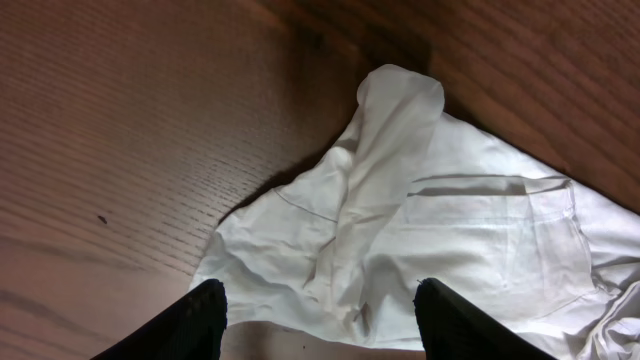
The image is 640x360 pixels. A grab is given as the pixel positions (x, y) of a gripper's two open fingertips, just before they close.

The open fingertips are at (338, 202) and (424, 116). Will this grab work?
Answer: No

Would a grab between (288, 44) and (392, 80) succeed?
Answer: No

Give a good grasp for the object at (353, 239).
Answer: [[331, 168], [416, 191]]

